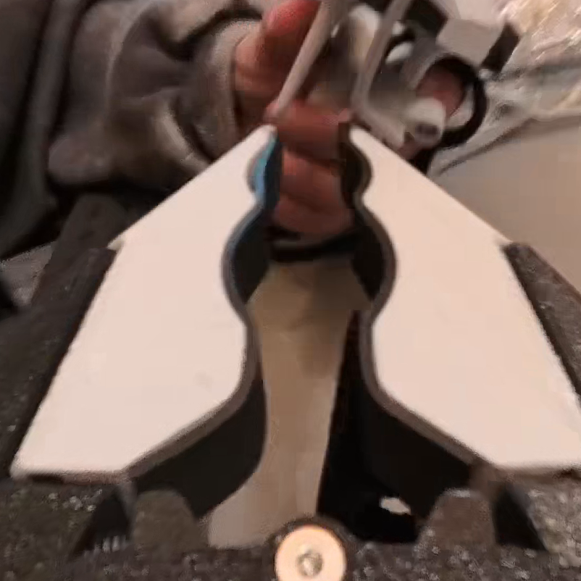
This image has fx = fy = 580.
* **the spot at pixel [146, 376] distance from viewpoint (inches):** 3
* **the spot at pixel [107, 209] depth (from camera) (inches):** 14
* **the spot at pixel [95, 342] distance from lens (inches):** 3
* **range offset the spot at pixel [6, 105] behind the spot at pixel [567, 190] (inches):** 3
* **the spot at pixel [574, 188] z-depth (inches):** 10
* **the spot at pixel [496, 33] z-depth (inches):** 6
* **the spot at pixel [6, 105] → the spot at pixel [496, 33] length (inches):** 12
